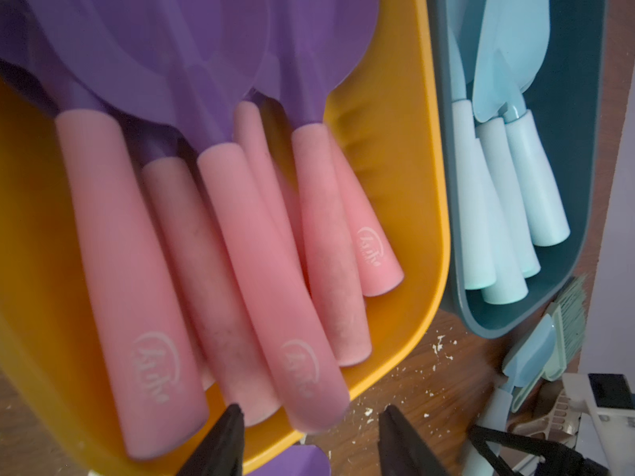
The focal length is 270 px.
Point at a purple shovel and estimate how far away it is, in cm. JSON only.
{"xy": [170, 58], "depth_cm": 9.6}
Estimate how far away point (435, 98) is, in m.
0.129
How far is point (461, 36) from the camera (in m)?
0.167
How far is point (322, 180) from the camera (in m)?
0.120
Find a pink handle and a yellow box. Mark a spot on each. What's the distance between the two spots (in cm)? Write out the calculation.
Pink handle: at (95, 174), depth ≈ 8.6 cm
Yellow box: at (3, 246), depth ≈ 8.0 cm
Gap across the image ≈ 3.2 cm
Depth gap = 8.6 − 8.0 = 0.6 cm
Distance = √(gap across the image² + depth gap²) = √(3.2² + 0.6²) = 3.3 cm
